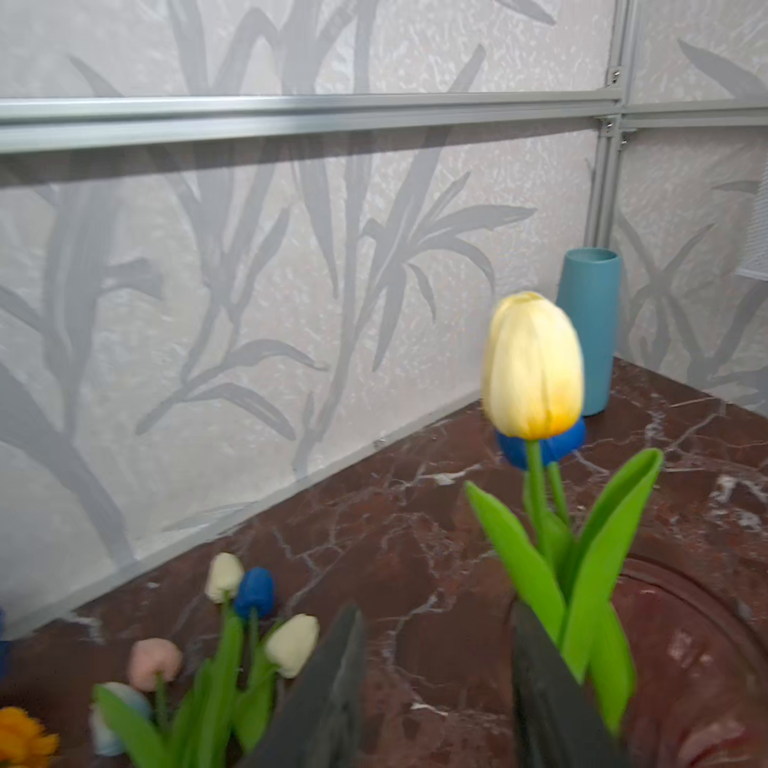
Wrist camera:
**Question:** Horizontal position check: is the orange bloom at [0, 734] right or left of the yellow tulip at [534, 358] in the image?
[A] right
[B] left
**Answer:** B

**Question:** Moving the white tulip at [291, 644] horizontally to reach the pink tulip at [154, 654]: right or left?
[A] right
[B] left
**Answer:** B

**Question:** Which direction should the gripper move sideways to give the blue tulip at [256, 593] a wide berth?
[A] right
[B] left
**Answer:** A

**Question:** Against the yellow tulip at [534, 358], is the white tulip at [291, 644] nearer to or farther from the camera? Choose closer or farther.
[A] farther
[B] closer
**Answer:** A

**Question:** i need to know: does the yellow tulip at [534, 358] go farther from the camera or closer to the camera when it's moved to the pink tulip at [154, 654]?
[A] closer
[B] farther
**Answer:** B

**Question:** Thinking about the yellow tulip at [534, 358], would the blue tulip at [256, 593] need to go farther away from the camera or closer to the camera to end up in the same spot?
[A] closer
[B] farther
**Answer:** A

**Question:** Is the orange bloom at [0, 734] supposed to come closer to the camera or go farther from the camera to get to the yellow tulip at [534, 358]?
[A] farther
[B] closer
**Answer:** B

